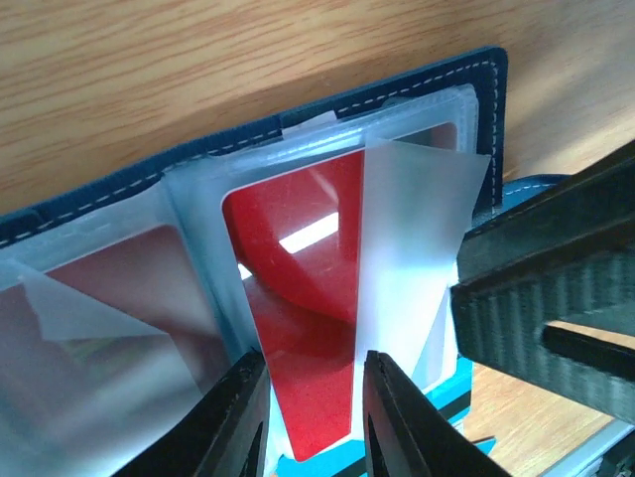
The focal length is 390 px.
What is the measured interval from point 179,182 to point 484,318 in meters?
0.06

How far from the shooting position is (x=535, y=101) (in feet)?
0.35

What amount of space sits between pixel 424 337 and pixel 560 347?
0.04 m

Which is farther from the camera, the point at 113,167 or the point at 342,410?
the point at 342,410

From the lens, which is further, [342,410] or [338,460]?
[338,460]

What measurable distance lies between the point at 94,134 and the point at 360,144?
0.156 feet

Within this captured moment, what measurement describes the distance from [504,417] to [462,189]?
16.2 centimetres

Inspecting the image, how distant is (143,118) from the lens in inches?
2.65

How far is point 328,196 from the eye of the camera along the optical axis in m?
0.08

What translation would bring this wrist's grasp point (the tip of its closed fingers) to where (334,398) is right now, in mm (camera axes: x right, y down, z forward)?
(5, 10, 8)

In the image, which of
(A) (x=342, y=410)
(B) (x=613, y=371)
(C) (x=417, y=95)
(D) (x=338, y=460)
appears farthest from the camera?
(D) (x=338, y=460)

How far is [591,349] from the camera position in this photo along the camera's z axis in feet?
0.23

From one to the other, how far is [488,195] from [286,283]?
0.07 metres

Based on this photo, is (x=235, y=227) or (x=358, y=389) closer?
(x=235, y=227)

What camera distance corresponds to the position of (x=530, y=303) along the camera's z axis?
6.5cm

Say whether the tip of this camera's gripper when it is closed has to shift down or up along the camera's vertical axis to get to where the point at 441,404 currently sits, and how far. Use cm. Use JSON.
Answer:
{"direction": "down", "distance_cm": 3.6}

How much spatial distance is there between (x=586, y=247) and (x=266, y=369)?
70mm

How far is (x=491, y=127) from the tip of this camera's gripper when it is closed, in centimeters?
7.6

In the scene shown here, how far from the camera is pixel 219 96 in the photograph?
0.07 m

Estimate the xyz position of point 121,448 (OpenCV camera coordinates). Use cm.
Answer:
(-4.2, 4.6, 8.4)

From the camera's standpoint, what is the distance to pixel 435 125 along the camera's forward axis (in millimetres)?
84

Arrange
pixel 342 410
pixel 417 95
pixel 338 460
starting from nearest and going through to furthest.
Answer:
pixel 417 95
pixel 342 410
pixel 338 460

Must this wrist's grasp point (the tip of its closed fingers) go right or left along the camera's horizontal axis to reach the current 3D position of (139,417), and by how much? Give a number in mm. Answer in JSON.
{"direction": "left", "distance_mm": 38}

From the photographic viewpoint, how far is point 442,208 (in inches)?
3.55

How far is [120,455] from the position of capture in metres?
0.08

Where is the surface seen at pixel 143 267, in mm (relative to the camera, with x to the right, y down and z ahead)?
(-31, 6, 71)

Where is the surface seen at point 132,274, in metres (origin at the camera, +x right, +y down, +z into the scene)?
(-0.033, 0.007, 0.071)
